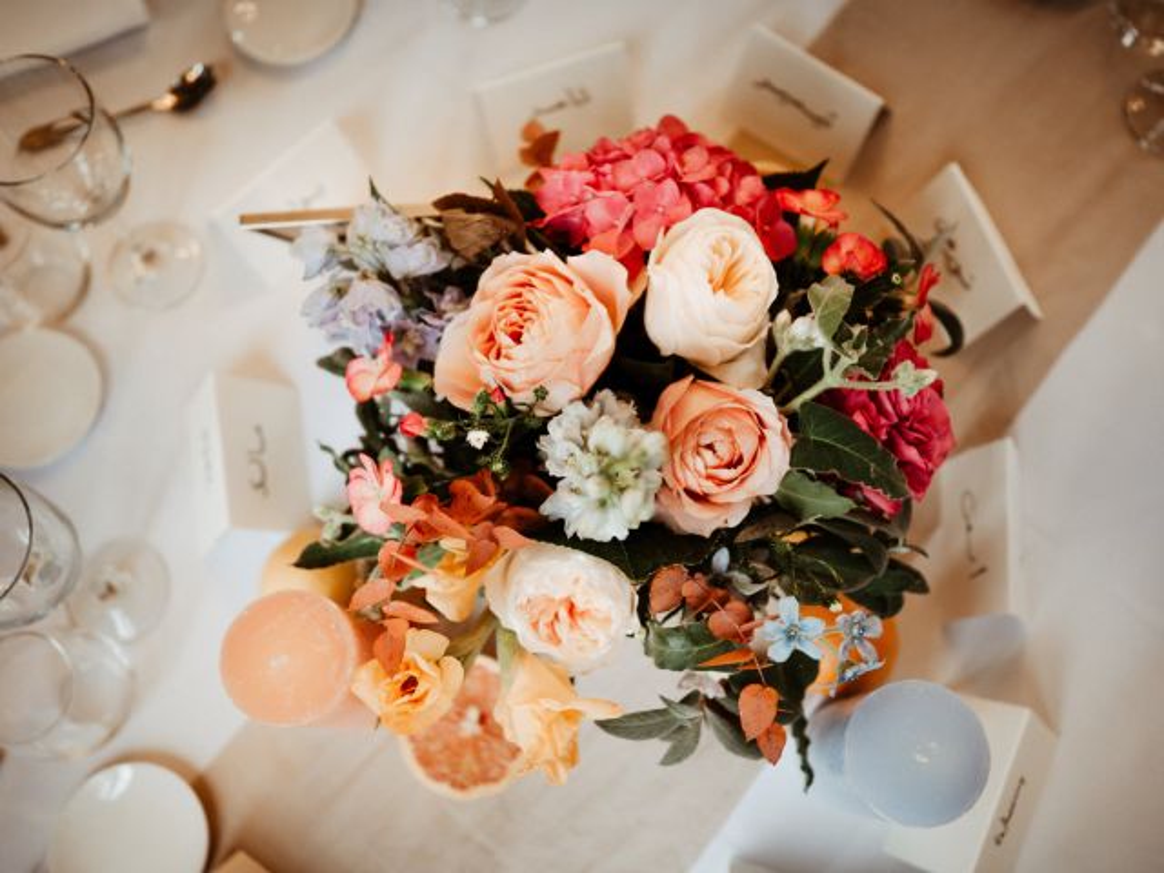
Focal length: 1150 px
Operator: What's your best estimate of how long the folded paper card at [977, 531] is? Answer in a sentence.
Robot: The real-world length of the folded paper card at [977, 531] comes to approximately 9.7 cm.
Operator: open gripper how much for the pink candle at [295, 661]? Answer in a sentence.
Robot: A grasp on the pink candle at [295, 661] requires a jaw opening of about 6.4 cm.
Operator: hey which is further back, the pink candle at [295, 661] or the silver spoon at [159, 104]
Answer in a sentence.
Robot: Measured from the camera, the farther of the pink candle at [295, 661] and the silver spoon at [159, 104] is the silver spoon.
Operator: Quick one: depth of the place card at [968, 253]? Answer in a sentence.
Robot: The place card at [968, 253] sits 67.1 cm from the camera.
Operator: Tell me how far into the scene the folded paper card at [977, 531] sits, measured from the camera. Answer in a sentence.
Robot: From the lens, the folded paper card at [977, 531] is about 65.3 cm away.
